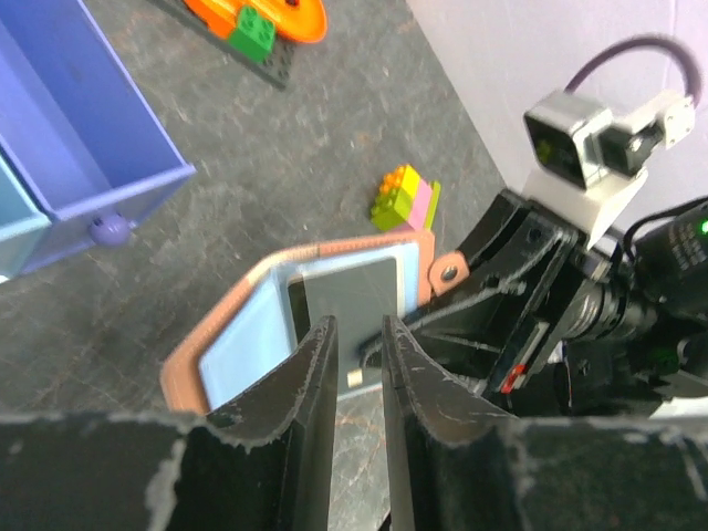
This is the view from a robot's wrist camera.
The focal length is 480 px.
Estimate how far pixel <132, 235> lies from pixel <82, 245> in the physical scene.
1.2 inches
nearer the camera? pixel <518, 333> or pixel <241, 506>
pixel <241, 506>
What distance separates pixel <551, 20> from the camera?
23.5 inches
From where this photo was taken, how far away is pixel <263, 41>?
15.2 inches
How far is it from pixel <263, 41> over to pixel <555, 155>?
10.1 inches
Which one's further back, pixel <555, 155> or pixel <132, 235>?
pixel <132, 235>
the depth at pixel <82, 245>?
10.6 inches
